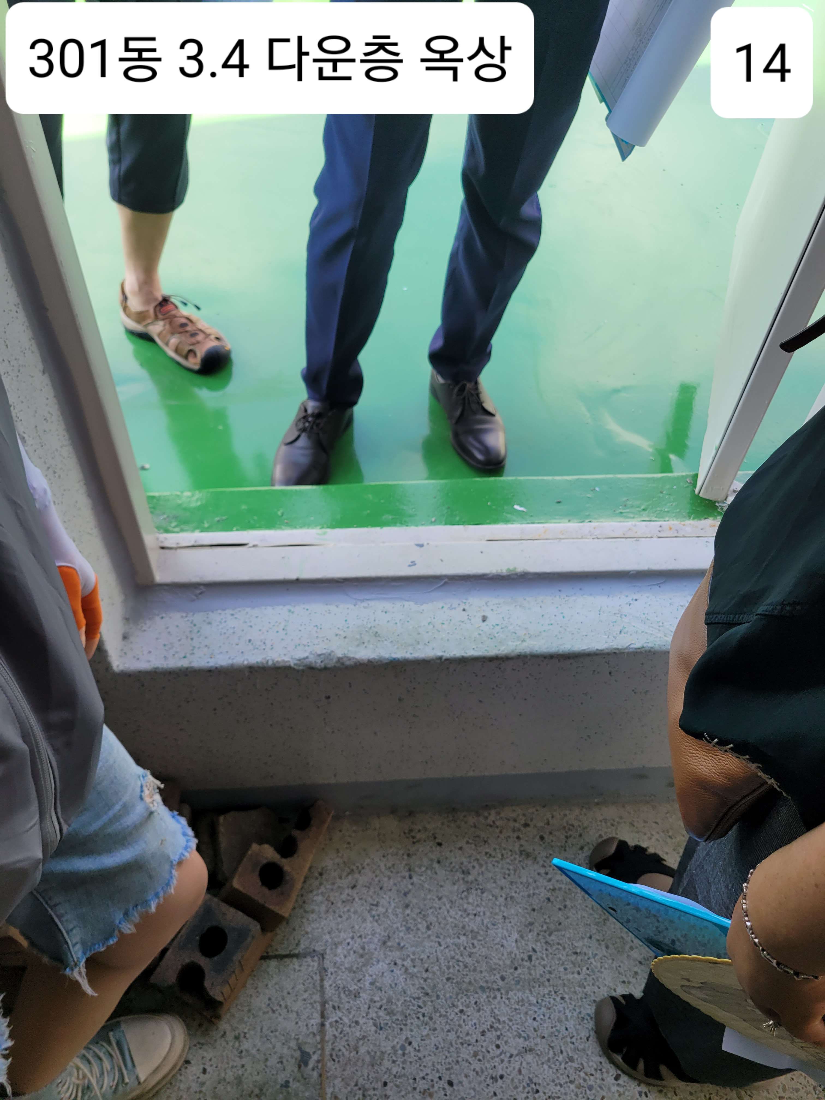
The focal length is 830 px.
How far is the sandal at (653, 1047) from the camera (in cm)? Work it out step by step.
Edge pixels: (605, 996), (666, 1087)
Real size across the line of sight ≈ 15.5 cm
Apparent size = √((666 - 605)² + (1087 - 996)²) = 110 px
Distance from the camera = focal length · real size / apparent size = 830 · 15.5 / 110 = 117.0 cm
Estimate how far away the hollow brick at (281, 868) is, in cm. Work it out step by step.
Edge pixels: (322, 802), (246, 915)
Real size across the line of sight ≈ 20.9 cm
Apparent size = √((322 - 246)² + (915 - 802)²) = 136 px
Distance from the camera = focal length · real size / apparent size = 830 · 20.9 / 136 = 127.6 cm
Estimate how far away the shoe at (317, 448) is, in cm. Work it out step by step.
Edge pixels: (326, 403), (292, 486)
Real size across the line of sight ≈ 17.0 cm
Apparent size = √((326 - 292)² + (486 - 403)²) = 90 px
Distance from the camera = focal length · real size / apparent size = 830 · 17.0 / 90 = 156.8 cm
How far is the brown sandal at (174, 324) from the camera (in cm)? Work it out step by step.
Edge pixels: (120, 291), (228, 362)
Real size across the line of sight ≈ 27.9 cm
Apparent size = √((228 - 120)² + (362 - 291)²) = 129 px
Distance from the camera = focal length · real size / apparent size = 830 · 27.9 / 129 = 179.5 cm
